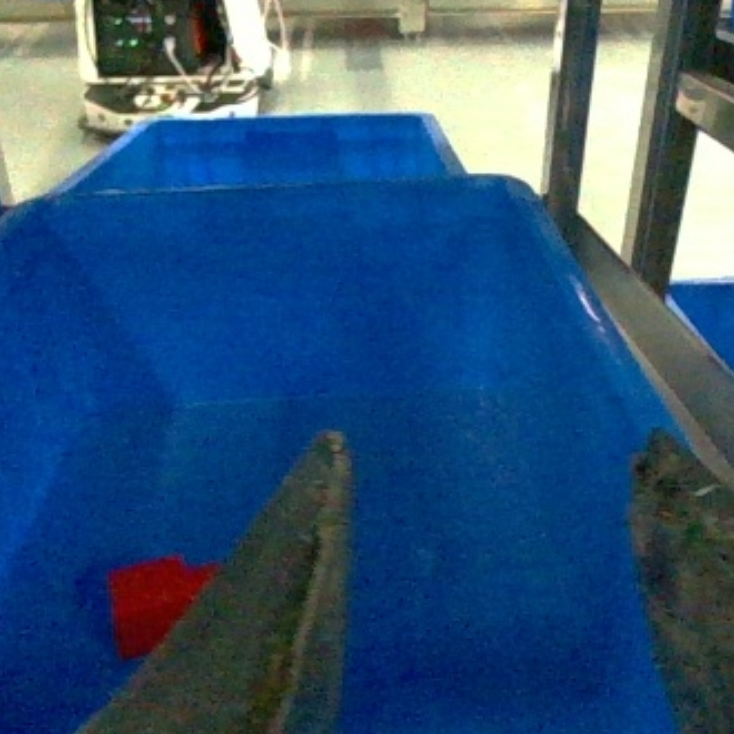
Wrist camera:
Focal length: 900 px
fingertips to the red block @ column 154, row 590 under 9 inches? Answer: No
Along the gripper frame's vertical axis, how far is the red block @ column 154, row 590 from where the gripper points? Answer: Down 11.6 inches
